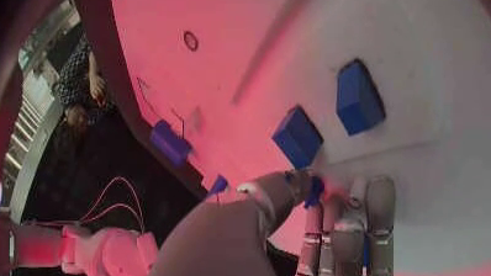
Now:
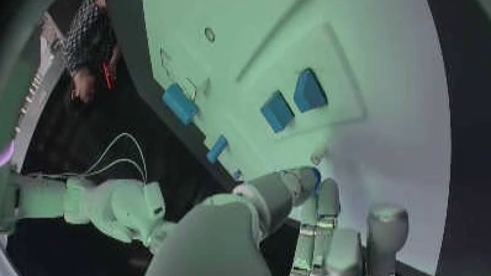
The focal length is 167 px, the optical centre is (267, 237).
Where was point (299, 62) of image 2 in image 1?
[335, 52]
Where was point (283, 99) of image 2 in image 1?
[306, 117]
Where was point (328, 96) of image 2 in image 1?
[386, 104]
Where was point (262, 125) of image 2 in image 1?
[272, 159]
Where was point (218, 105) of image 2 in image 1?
[213, 139]
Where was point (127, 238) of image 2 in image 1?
out of view
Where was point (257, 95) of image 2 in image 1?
[264, 118]
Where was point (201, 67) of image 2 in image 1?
[188, 92]
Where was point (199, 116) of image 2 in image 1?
[193, 154]
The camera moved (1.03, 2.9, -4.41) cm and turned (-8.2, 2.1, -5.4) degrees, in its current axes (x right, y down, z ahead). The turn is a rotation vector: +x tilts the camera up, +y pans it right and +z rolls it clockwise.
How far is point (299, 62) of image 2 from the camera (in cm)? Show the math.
Same point in image 1: (335, 52)
Lens distortion: too large to triangulate
Depth ≈ 8.3 cm
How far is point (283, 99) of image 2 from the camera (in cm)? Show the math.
Same point in image 1: (306, 117)
Lens distortion: too large to triangulate
Depth ≈ 11.4 cm
